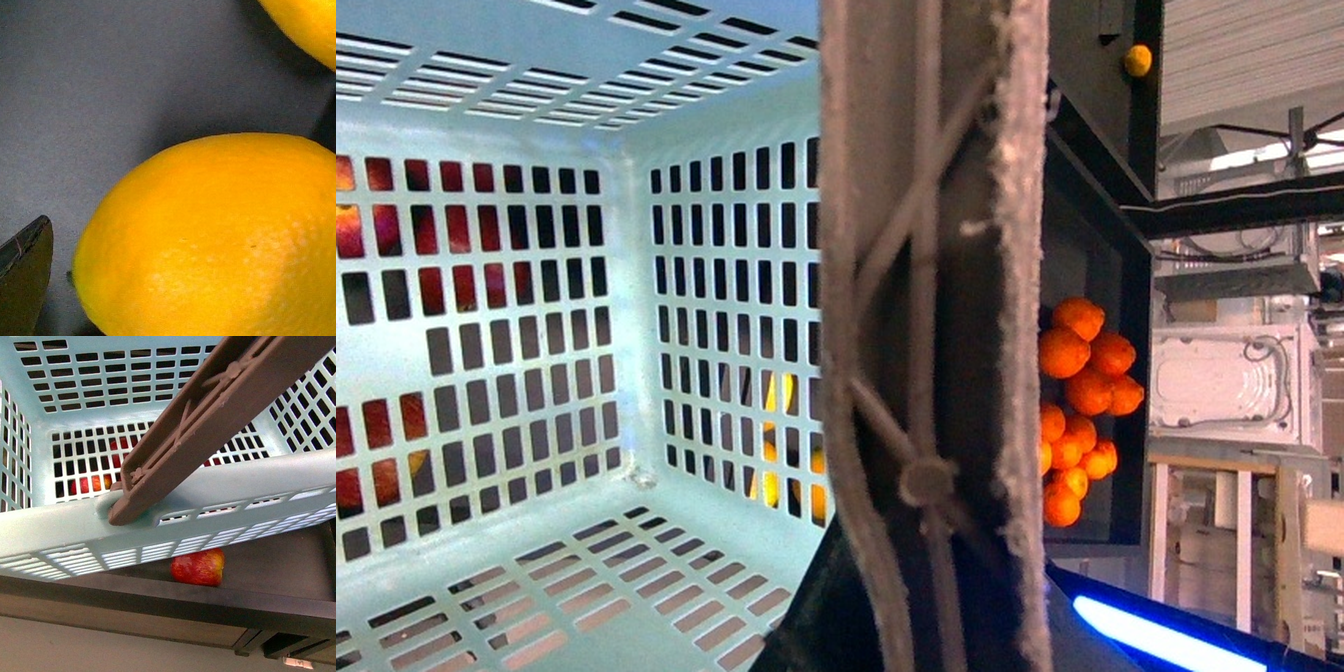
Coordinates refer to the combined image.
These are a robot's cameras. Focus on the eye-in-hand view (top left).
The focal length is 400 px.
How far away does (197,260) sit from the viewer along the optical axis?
0.288ft

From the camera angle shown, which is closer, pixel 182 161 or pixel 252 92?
pixel 182 161

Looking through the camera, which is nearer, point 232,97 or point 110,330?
point 110,330

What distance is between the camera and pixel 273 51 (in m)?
0.131

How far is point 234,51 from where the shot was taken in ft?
0.436

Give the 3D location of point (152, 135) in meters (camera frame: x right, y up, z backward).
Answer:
(-0.006, 0.012, -0.143)

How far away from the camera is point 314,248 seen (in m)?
0.089

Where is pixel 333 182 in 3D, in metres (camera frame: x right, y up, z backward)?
(0.040, -0.004, -0.096)

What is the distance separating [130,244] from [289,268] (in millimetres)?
36

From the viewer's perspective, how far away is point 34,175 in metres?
0.151

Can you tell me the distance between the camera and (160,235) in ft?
0.299

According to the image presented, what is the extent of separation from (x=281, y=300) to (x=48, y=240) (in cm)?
5.5

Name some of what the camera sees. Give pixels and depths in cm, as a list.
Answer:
- lemon [230, 251]: 8.7 cm

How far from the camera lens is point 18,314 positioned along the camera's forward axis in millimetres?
85

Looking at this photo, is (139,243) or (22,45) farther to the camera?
(22,45)

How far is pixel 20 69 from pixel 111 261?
84 mm

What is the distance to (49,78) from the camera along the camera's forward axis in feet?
0.469

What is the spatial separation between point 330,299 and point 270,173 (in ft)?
0.105
